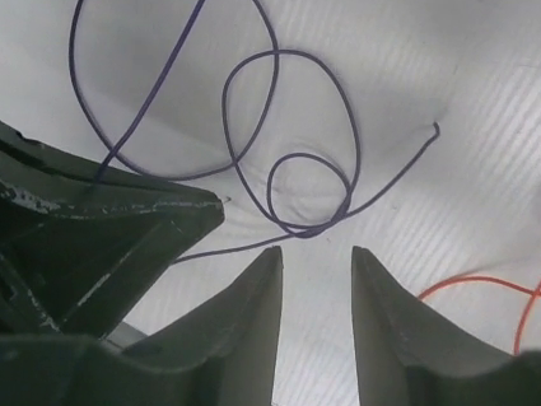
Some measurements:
Prompt: Find the distance between pixel [262, 166] and the camera.
Response: 23.6 centimeters.

Prompt: Please tell me the depth of pixel [253, 152] as seen from the camera.
Response: 23.5 centimeters.

Prompt: Next, the distance between pixel [253, 152] and pixel [262, 117].
Response: 1.7 centimeters.

Prompt: Which is farther away in this picture, pixel [498, 140] or pixel [364, 260]?
Response: Pixel [498, 140].

Prompt: Tell me the distance from the viewpoint to pixel [262, 117].
Response: 22.8 centimeters.

Prompt: Report the depth value at pixel [317, 294].
Response: 24.8 centimeters.

Prompt: Pixel [71, 37] is how far from the camera?
Response: 24.6 centimeters.

